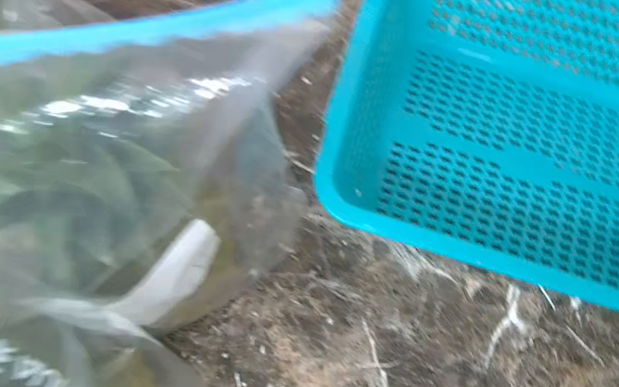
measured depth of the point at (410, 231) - 34.9cm
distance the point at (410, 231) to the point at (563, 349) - 18.5cm
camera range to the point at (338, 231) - 44.8cm
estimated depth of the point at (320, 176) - 35.2cm
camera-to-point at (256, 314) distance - 42.7cm
